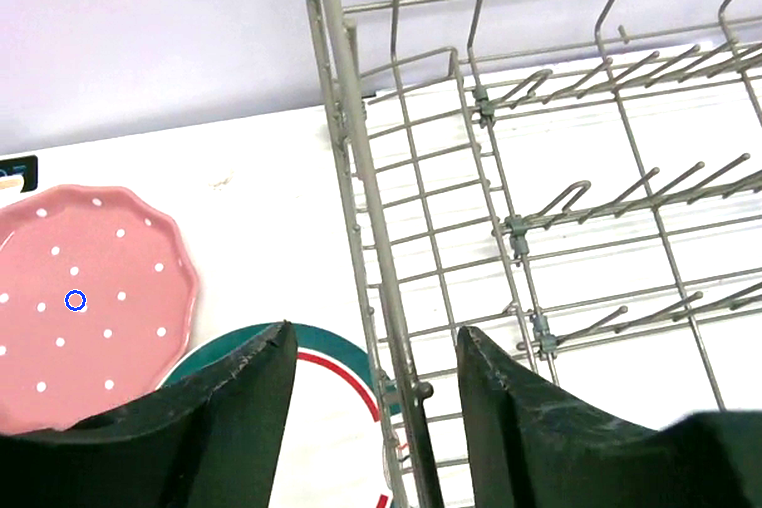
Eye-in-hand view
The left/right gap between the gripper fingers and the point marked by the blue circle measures 23.7 cm to the left.
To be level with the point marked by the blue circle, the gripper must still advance 14.1 cm.
